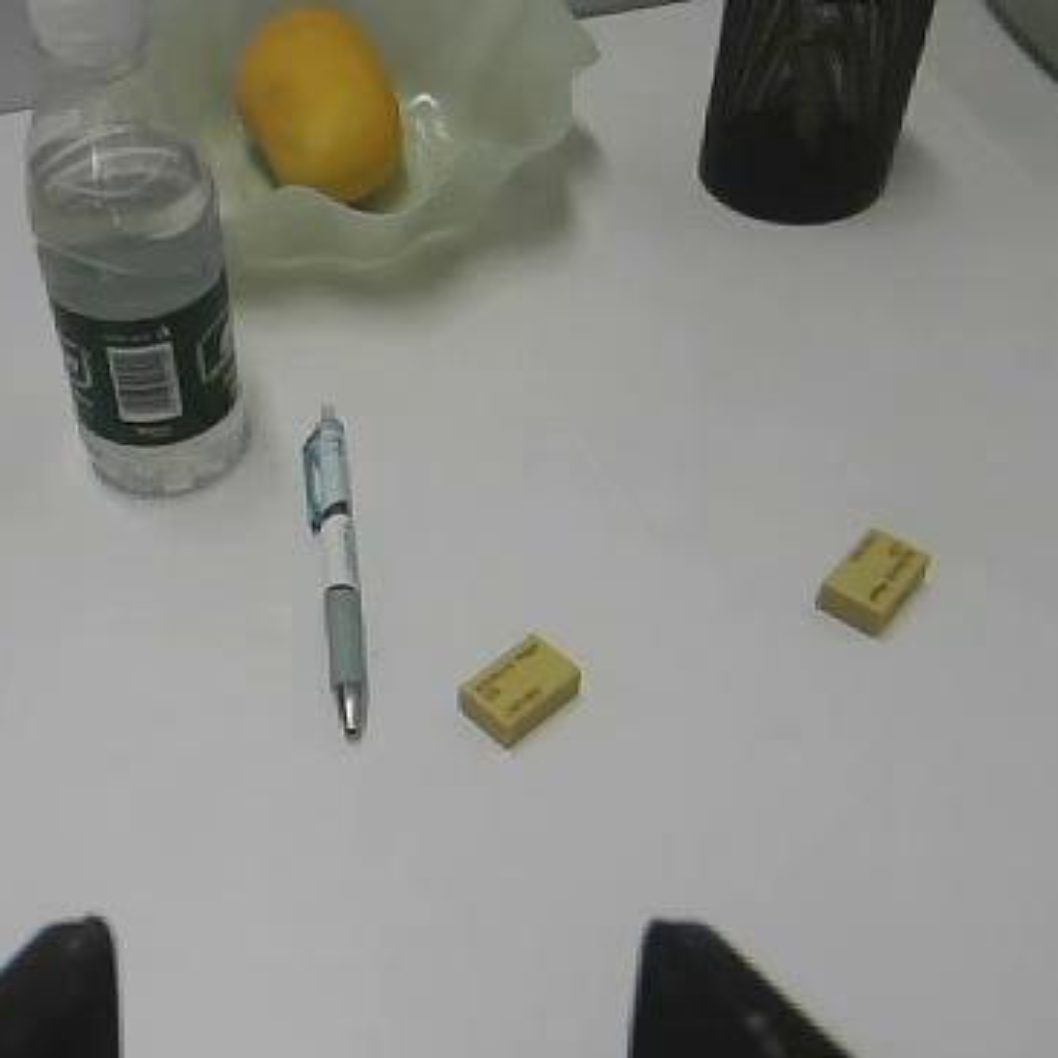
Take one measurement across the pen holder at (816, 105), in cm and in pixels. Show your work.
Physical size ≈ 7.7 cm
Edges: (712, 88), (903, 120)
Size in pixels = sqrt((903 - 712)^2 + (120 - 88)^2) = 194 px
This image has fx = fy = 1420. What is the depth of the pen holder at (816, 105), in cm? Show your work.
Distance = focal length * physical size / size in pixels = 1420 * 7.7 / 194 = 56.4 cm
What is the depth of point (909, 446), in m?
0.500
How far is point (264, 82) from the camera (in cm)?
58.7
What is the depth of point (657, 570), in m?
0.469
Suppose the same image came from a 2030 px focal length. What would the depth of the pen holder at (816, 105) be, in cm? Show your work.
Distance = focal length * physical size / size in pixels = 2030 * 7.7 / 194 = 80.6 cm
